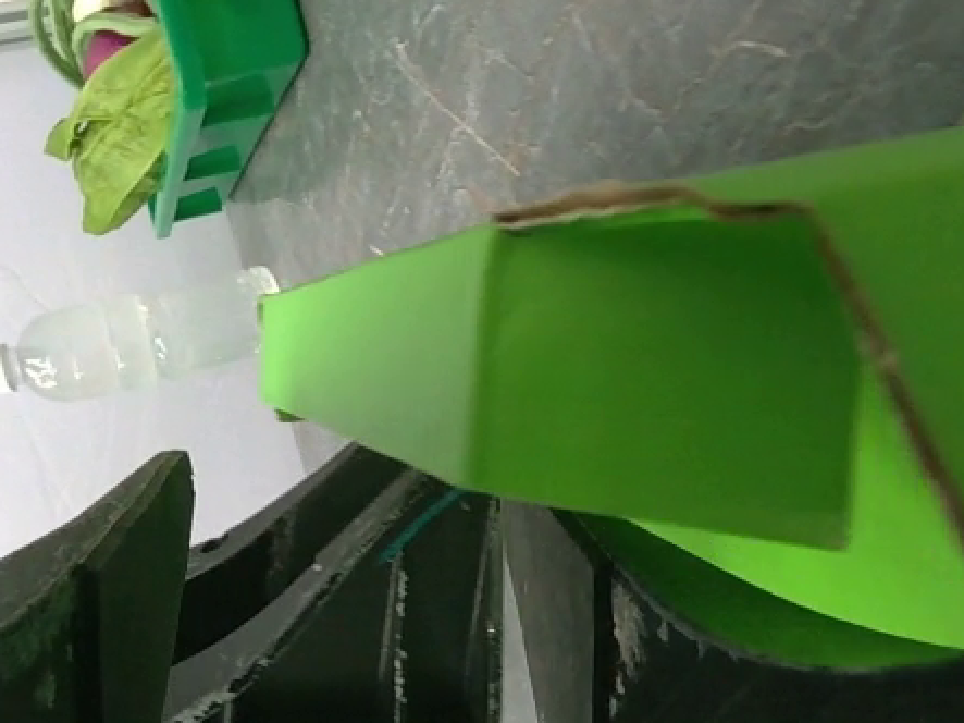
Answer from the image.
Which direction and how far sideways to align the fingertips with the green cardboard at (784, 364)?
A. left 0.040 m B. right 0.040 m

B

